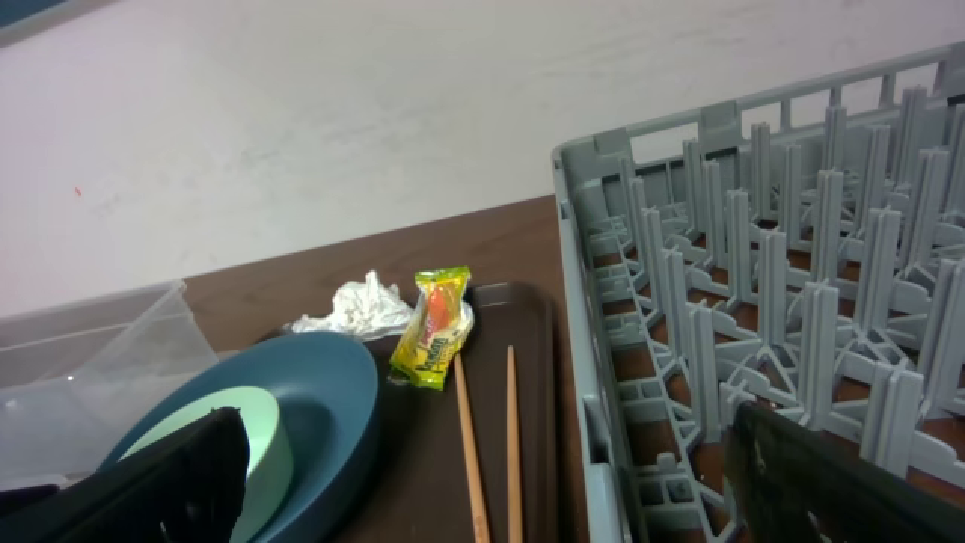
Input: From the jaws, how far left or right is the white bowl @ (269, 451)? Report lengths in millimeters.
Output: left: 125 mm
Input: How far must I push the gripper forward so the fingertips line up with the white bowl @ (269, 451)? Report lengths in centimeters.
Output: 14.5 cm
